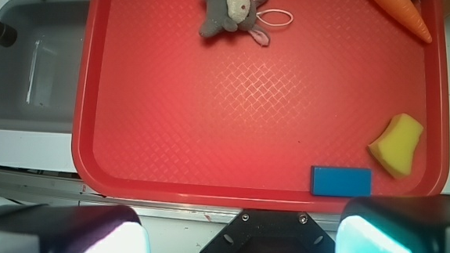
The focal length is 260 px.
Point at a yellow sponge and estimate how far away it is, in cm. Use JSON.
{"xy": [397, 145], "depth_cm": 27.4}
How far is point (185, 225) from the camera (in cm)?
30.8
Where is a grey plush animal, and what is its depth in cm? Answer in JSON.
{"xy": [228, 10], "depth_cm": 28.9}
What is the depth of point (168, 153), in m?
0.31
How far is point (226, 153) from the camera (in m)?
0.30
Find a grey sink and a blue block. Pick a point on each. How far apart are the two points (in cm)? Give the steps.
Grey sink: pixel (39, 62), depth ≈ 34.6 cm
Blue block: pixel (340, 180), depth ≈ 28.6 cm
Offset across the image ≈ 42.1 cm
Depth offset = 34.6 - 28.6 = 6.0 cm
Total distance = sqrt(offset across the image^2 + depth offset^2) = sqrt(42.1^2 + 6.0^2) = 42.5 cm
